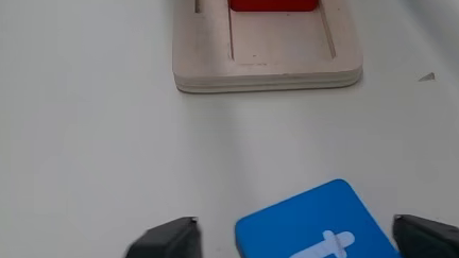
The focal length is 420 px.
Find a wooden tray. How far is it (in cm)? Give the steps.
Pixel: (226, 50)
Opposite edges: (174, 14), (350, 14)
Size in pixels = 350 - 174 = 176 px
Real size ≈ 5.9 cm
Depth = focal length · real size / size in pixels = 420 · 5.9 / 176 = 14.1 cm
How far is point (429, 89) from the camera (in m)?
0.13
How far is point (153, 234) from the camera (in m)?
0.10
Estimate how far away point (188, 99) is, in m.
0.13
